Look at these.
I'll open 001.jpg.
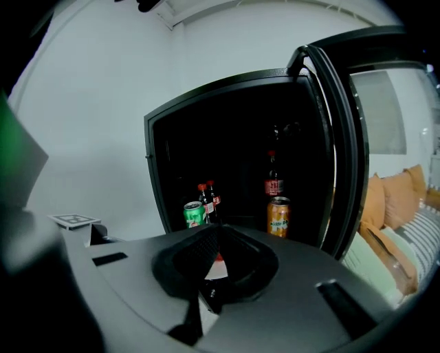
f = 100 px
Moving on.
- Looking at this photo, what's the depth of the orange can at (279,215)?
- 21.0 centimeters
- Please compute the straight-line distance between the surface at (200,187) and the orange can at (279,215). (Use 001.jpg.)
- 23.8 centimeters
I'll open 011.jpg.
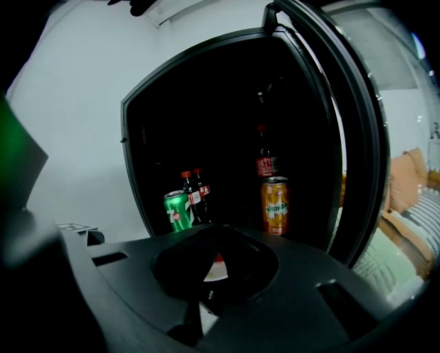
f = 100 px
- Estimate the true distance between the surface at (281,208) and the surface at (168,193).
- 26.1 centimeters
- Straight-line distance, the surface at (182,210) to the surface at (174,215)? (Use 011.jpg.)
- 2.1 centimeters
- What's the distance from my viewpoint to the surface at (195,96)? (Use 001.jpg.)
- 16.7 centimeters
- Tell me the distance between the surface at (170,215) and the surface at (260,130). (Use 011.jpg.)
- 29.8 centimeters
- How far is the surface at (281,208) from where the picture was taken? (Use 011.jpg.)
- 16.9 centimeters
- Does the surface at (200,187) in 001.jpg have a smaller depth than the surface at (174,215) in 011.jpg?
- Nope
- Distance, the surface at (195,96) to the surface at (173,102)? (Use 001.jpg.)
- 5.4 centimeters
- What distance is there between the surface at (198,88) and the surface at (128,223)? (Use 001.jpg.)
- 63.9 centimeters
